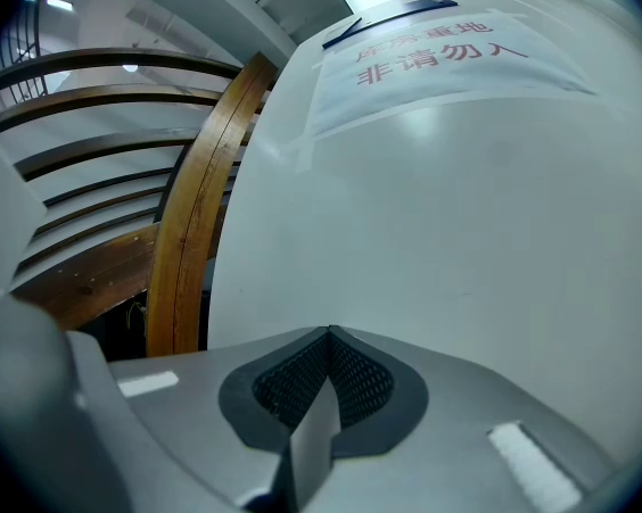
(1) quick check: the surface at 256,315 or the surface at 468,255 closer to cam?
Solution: Going with the surface at 468,255.
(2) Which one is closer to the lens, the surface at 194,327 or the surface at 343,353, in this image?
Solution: The surface at 343,353 is nearer.
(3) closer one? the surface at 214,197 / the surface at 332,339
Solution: The surface at 332,339.
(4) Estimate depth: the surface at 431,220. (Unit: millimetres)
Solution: Roughly 82 mm.
